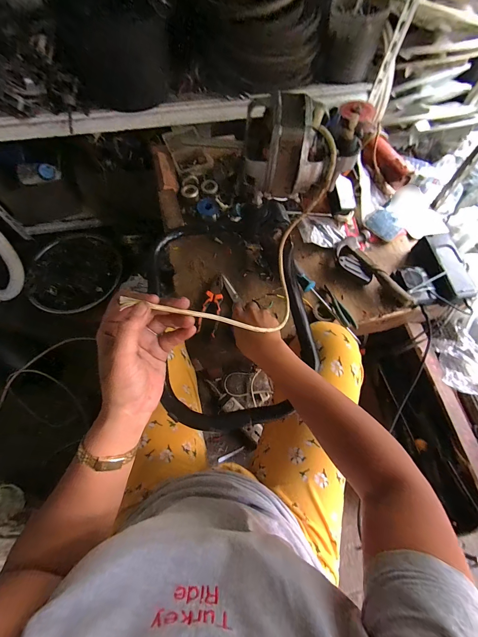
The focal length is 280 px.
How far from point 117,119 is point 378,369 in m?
0.966

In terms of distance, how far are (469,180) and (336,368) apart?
0.807 metres

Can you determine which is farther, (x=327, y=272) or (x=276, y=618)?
(x=327, y=272)

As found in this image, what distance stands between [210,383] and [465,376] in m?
0.643

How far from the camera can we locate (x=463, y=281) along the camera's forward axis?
0.580 metres

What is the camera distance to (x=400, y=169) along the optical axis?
683 mm

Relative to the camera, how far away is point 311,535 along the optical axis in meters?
0.432

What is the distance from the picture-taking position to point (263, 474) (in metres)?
0.494

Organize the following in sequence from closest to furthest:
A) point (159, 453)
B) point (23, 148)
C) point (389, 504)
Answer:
1. point (389, 504)
2. point (159, 453)
3. point (23, 148)

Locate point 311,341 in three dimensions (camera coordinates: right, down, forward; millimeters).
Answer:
(124, 39, 488)

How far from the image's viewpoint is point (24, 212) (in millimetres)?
959

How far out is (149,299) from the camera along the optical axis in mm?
264

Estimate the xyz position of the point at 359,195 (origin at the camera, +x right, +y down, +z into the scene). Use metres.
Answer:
(0.296, -0.304, 0.696)

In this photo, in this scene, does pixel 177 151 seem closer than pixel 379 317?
No

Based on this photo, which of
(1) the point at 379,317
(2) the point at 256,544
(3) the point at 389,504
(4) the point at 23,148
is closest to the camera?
(2) the point at 256,544

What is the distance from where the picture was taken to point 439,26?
0.721 meters

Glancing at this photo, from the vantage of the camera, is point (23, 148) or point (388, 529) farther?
point (23, 148)

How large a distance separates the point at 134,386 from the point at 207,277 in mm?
416

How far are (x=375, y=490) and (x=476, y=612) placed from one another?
0.109 m

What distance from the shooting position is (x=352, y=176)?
710 mm

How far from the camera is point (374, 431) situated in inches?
13.16

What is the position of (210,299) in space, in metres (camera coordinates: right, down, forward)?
(-0.061, -0.040, 0.601)
